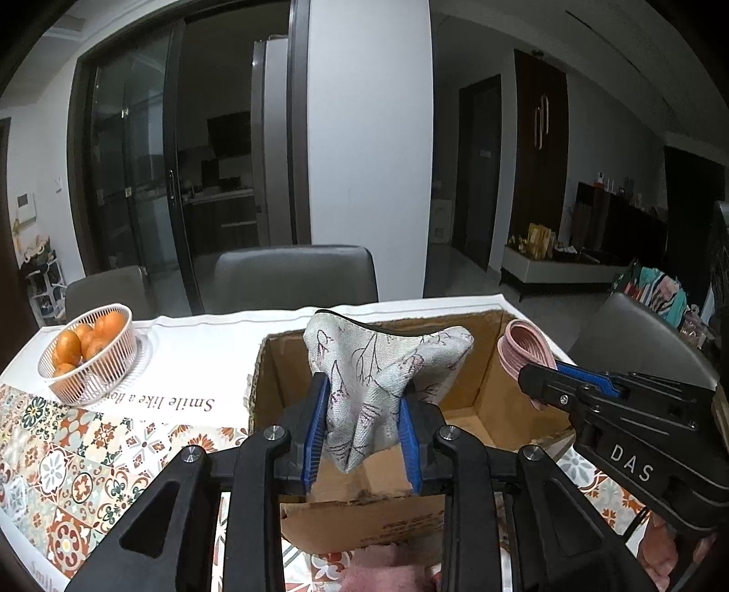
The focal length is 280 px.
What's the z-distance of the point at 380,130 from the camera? 109 cm
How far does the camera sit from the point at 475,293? 227 cm
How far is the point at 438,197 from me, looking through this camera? 336 cm
